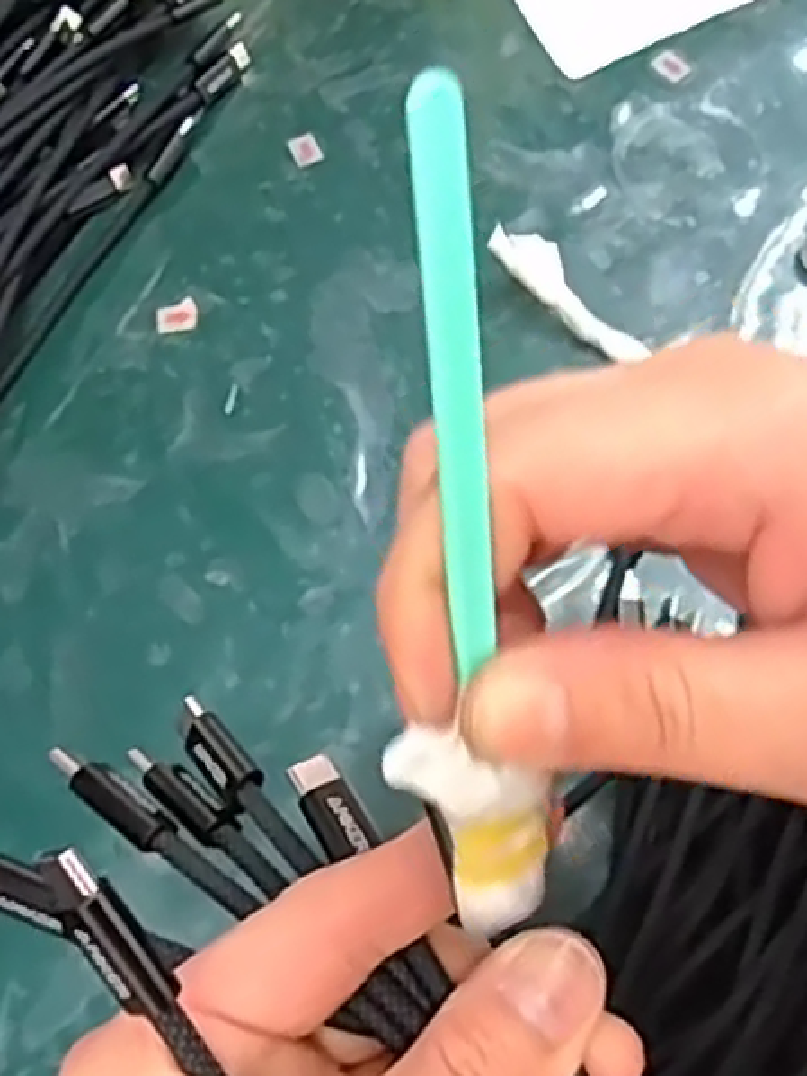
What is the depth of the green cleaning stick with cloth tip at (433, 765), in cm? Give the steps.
Edges: (405, 101), (503, 936)
True size: about 10.4 cm
Size in the image = sqrt((503 - 405)^2 + (936 - 101)^2) = 841 px
Focal length: about 1130 px
Distance = focal length * true size / size in the image = 1130 * 10.4 / 841 = 14.0 cm
